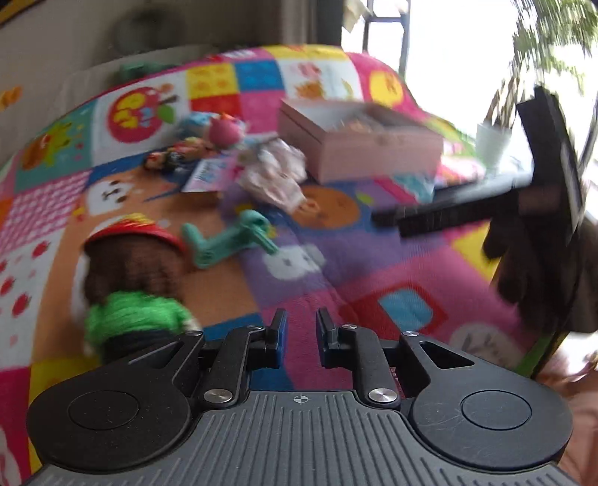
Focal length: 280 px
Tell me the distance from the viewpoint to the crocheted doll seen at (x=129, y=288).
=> 13.6 cm
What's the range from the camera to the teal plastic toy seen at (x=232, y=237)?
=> 22.0 cm
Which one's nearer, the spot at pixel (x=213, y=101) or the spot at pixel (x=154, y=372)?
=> the spot at pixel (x=154, y=372)
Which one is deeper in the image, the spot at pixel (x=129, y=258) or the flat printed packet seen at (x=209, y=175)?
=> the flat printed packet seen at (x=209, y=175)
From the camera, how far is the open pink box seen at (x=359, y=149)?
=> 31.9 cm
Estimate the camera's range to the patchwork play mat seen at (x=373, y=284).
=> 21.5 cm
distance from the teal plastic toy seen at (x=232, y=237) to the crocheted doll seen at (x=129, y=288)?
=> 9.9 cm
